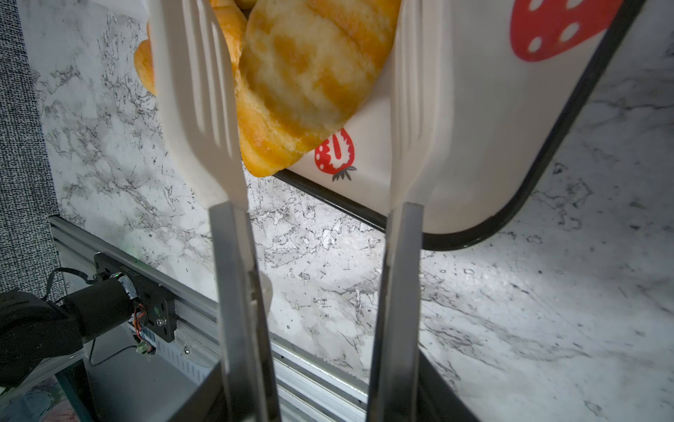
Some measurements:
Robot, how far forward along the gripper's axis is the tray at x=523, y=93 from your fingertips, in cm?
6.3

The croissant at x=310, y=51: how far in front of the fingers, along the direction the hand points, in cm?
6.2

Right or left: which way to slide the gripper toward the croissant at x=310, y=51?
left

Compared with the jaws, is the tray at x=523, y=93 on the left or the right?
right

